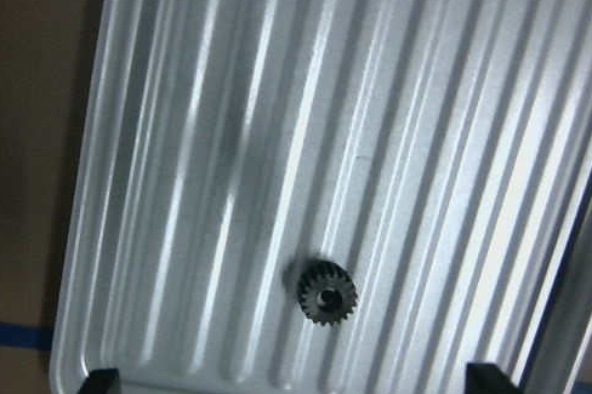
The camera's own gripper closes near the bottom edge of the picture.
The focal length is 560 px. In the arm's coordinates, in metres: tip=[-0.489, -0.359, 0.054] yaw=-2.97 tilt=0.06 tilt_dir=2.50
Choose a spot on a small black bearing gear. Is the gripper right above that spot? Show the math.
Small black bearing gear: pixel (326, 290)
Spot straight below the gripper: (271, 299)
Offset right in the image: about 0.020 m
Offset up in the image: about 0.007 m
Image right, in the arm's axes = (cos(yaw), sin(yaw)) = (cos(-2.97), sin(-2.97)) = (-0.985, -0.171)
Image up, in the arm's axes = (-sin(yaw), cos(yaw)) = (0.171, -0.985)
Move = offset right * image right + offset up * image up = 0.020 * (-0.985, -0.171) + 0.007 * (0.171, -0.985) = (-0.019, -0.010) m
Target = tip + move = (-0.489, -0.359) + (-0.019, -0.010) = (-0.508, -0.369) m
Length of the move = sqrt((-0.019)^2 + (-0.010)^2) = 0.021 m
Lined up (within 0.02 m)? 0.021 >= 0.02, so no
